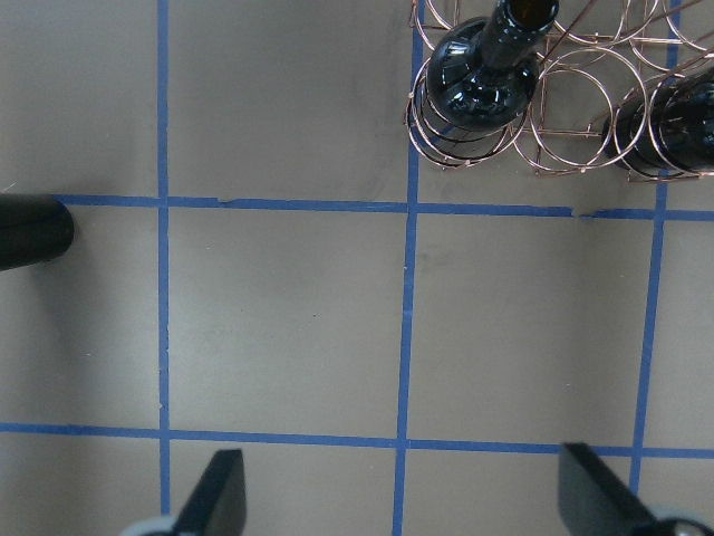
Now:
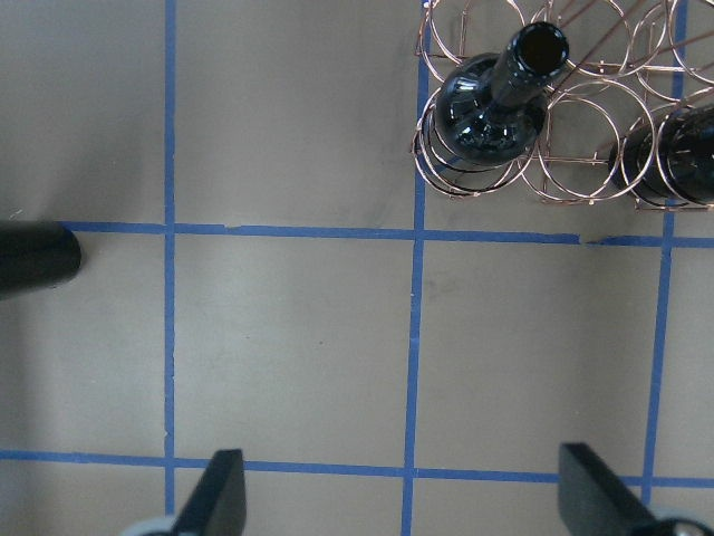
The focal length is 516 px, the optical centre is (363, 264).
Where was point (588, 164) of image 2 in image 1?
[581, 137]
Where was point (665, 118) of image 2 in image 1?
[657, 86]
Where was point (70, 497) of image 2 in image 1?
[67, 469]
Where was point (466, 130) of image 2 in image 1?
[458, 95]
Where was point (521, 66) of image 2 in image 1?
[511, 22]
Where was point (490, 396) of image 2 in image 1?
[482, 369]
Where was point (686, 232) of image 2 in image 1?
[679, 205]
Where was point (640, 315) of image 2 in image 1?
[632, 288]
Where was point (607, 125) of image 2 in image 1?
[601, 96]
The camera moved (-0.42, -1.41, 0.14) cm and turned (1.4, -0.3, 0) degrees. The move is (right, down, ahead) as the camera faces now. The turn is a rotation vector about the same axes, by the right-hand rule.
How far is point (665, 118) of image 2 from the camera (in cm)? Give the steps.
In image 1: (657, 86)
Lens distortion: small
Corrected for the turn = (657, 86) rotated by (-1.4, 0.3, 0) degrees = (658, 99)
Disparity in y = 99 − 118 = -19 px
Pixels from centre = 99 − 264 = -165 px
Depth = (focal length × move down − pixels from centre × move ahead) / disparity = (516 × (-1.41) − (-165) × 0.14) / (-19) = (-727.56 − (-23.1)) / (-19) = -704.46 / (-19) = 37.1 cm
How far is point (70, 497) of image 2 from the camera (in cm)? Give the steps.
In image 1: (67, 469)
Lens distortion: small
Corrected for the turn = (67, 469) rotated by (-1.4, 0.3, 0) degrees = (68, 483)
Disparity in y = 483 − 497 = -14 px
Pixels from centre = 483 − 264 = 219 px
Depth = (focal length × move down − pixels from centre × move ahead) / disparity = (516 × (-1.41) − 219 × 0.14) / (-14) = (-727.56 − 30.66) / (-14) = -758.22 / (-14) = 54.2 cm
